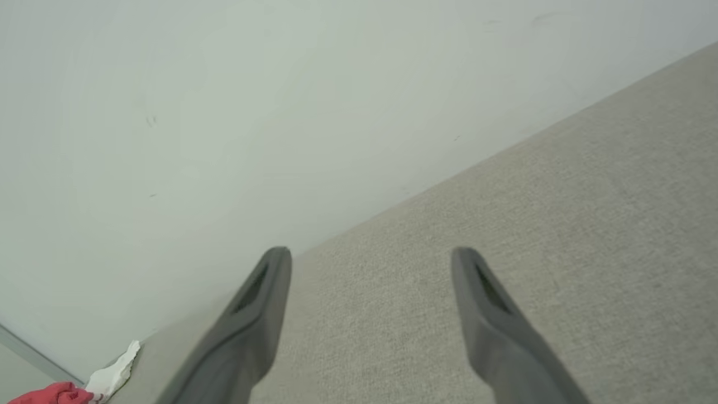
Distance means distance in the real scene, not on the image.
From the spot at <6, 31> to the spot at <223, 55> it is 0.341 m.
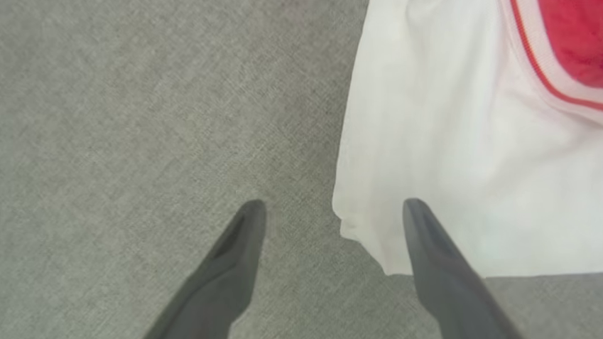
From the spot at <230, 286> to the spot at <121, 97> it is 0.131 m.
